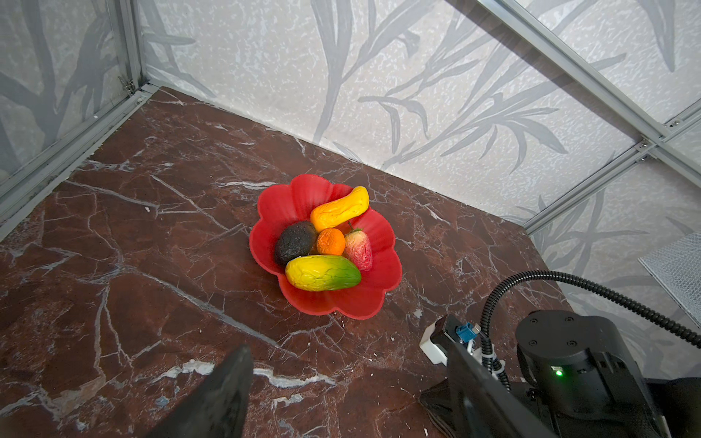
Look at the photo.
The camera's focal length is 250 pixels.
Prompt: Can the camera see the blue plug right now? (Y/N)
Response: Y.

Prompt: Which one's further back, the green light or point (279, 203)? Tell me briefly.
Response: I'd go with point (279, 203).

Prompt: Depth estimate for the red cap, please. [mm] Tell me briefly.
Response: No red cap in view, so I can't say.

